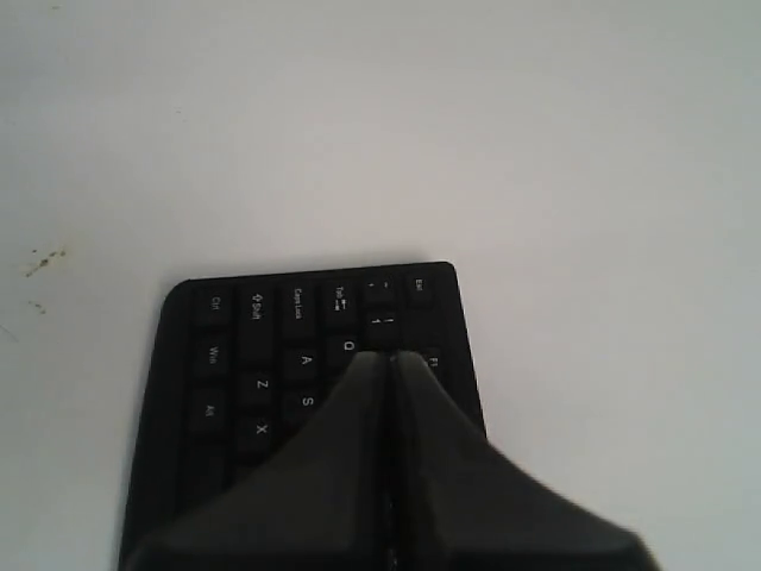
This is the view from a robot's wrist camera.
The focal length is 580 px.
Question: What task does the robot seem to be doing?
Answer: It seems to be reaching toward a black keyboard, perhaps to press a key or move it.

Question: To center the gripper on the keyboard located at 275,358, go left or right?
Answer: left

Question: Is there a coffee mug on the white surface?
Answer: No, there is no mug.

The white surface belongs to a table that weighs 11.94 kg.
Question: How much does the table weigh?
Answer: 11.94 kg

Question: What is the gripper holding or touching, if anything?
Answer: It doesn't seem to be holding anything, and it's unclear whether its tip is touching the keys below it.

